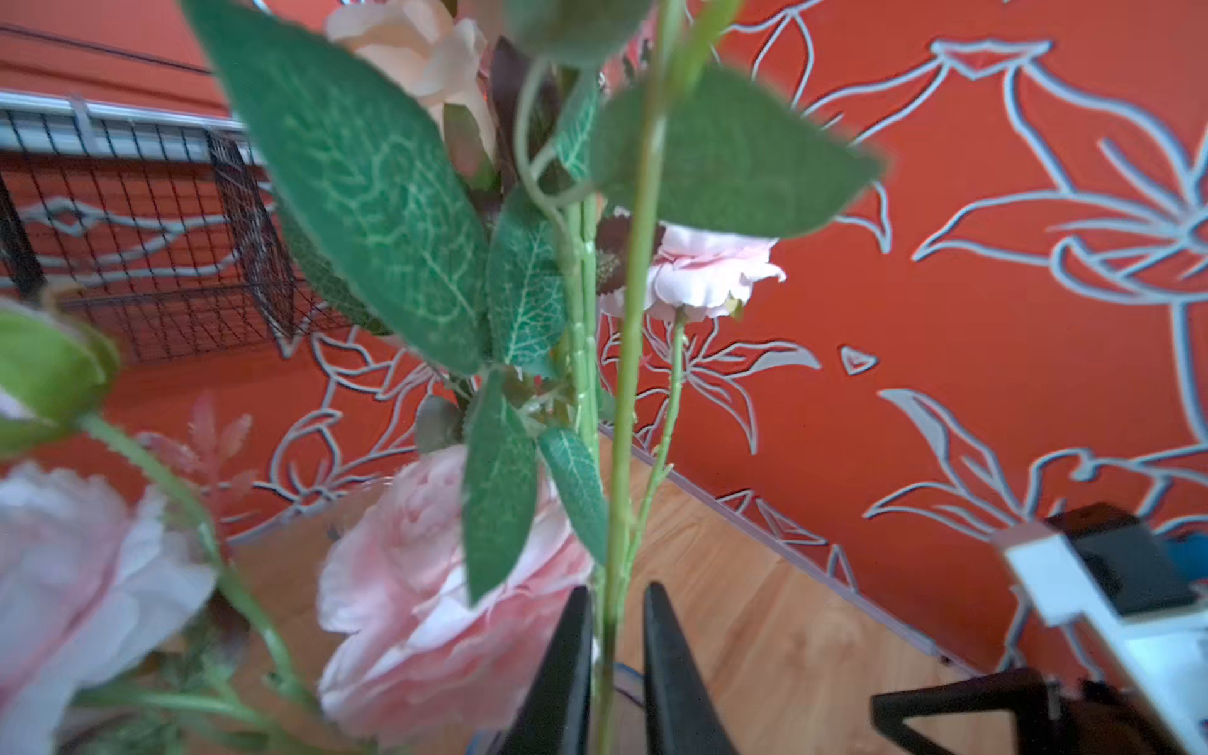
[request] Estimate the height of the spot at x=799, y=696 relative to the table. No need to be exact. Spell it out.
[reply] zero centimetres
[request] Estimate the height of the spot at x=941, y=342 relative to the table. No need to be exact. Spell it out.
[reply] thirty centimetres
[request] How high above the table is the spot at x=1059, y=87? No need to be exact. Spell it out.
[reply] fifty-three centimetres
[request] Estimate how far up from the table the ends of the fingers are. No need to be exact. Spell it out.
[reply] thirty-four centimetres
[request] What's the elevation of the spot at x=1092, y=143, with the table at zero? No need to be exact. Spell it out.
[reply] forty-nine centimetres
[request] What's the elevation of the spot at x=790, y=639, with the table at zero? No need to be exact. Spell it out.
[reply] zero centimetres
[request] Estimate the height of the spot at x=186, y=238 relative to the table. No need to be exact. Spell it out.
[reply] thirty-one centimetres
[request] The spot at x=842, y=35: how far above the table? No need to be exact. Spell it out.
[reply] fifty-seven centimetres
